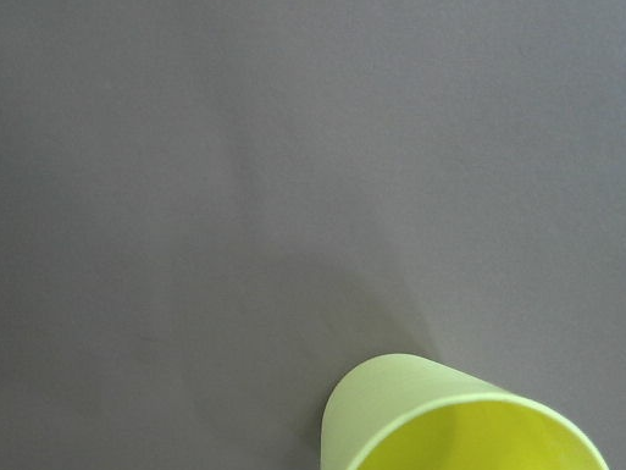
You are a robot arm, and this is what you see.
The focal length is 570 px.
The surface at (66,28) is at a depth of 0.204 m.
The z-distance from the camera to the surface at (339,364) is 0.219 m.
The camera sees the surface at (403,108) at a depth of 0.218 m.
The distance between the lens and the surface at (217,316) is 0.213 m.
